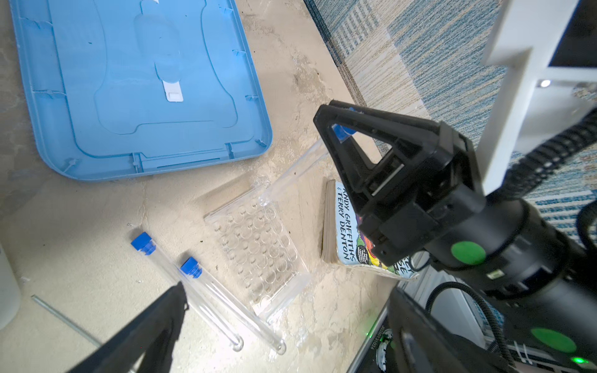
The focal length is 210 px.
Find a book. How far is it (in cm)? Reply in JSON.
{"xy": [347, 246], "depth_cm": 32.1}
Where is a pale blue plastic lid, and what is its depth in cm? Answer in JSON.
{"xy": [108, 56], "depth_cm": 23.9}
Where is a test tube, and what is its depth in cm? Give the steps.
Pixel: (144, 245)
Edge pixels: (137, 237), (242, 347)
Apparent size = √((242 − 137)² + (347 − 237)²) = 152 px
Actual size ≈ 16.4 cm
Depth = focal length × actual size ÷ apparent size = 210 × 16.4 ÷ 152 = 22.7 cm
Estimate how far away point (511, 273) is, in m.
0.114
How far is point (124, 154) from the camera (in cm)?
22.5
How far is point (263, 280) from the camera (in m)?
0.273
